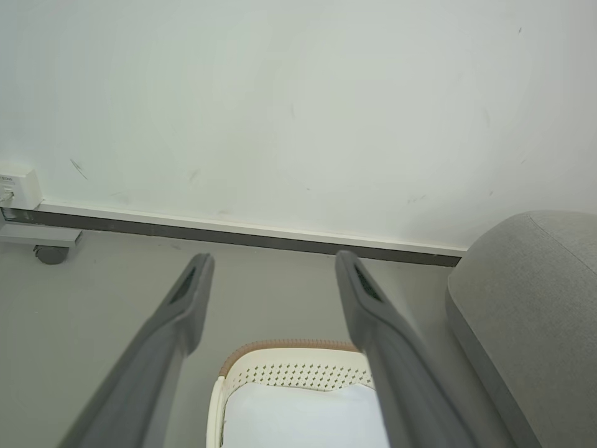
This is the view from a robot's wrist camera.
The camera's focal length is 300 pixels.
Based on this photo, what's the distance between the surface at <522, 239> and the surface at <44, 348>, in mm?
881 millimetres.

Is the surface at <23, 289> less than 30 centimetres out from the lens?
No.

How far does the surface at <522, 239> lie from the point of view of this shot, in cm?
57.0 centimetres.

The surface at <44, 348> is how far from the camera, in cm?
48.4 centimetres.

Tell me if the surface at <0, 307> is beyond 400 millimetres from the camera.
Yes.

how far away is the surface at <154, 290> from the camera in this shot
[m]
0.647 metres.

